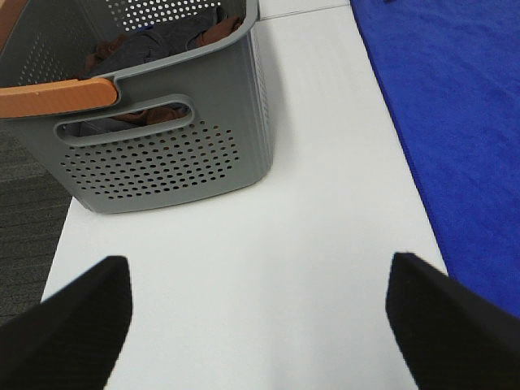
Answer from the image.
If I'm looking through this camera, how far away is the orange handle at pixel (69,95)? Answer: Roughly 30.9 centimeters from the viewpoint.
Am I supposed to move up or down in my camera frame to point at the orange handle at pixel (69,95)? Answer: Up.
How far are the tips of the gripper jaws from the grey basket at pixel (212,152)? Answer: Looks like 29.0 centimeters.
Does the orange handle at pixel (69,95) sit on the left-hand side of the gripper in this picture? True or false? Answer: true
